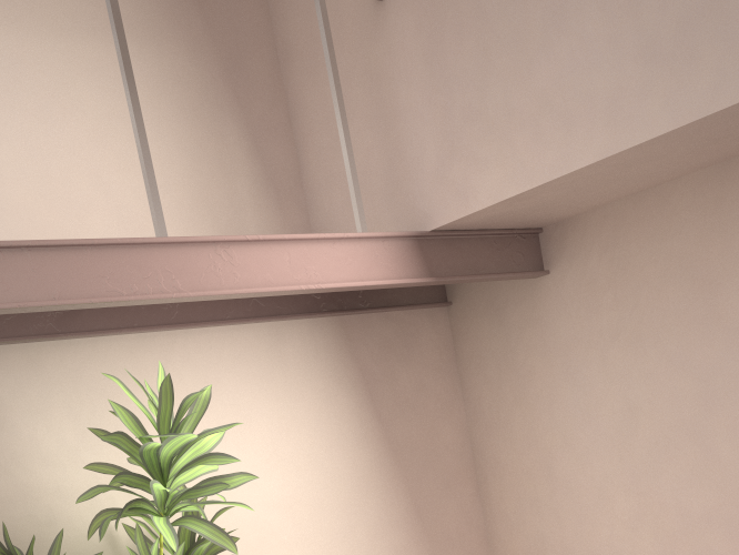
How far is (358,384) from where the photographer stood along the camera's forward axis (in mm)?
4919

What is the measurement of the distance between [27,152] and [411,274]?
61.8 inches

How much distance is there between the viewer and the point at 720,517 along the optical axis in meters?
4.05

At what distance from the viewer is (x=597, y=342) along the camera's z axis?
15.0 feet

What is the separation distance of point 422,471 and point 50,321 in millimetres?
1912

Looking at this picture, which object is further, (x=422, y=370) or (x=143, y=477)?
(x=422, y=370)

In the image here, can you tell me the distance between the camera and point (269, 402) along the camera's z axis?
460 centimetres

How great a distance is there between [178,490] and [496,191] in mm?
1670

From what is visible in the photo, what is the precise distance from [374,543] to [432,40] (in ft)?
7.18

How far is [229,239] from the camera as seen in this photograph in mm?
3816

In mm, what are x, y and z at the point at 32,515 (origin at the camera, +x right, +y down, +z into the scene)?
(-1298, 896, 3867)

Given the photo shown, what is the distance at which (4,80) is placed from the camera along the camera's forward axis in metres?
4.38

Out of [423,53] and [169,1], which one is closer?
[423,53]

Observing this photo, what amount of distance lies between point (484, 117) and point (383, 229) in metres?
0.75

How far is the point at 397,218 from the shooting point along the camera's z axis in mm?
4570

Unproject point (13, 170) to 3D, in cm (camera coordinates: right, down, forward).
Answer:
(-138, -38, 430)

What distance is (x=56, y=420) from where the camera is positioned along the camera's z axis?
158 inches

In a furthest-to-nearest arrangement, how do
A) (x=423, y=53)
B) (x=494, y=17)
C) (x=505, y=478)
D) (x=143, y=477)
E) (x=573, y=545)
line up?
(x=505, y=478)
(x=573, y=545)
(x=423, y=53)
(x=494, y=17)
(x=143, y=477)

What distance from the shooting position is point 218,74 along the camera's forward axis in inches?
196

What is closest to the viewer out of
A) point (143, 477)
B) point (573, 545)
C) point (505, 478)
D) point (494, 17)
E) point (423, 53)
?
point (143, 477)

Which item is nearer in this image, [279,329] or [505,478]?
[279,329]

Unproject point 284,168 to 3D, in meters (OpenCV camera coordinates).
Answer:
(-0.39, -0.48, 5.08)

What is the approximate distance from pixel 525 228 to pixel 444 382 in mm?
948
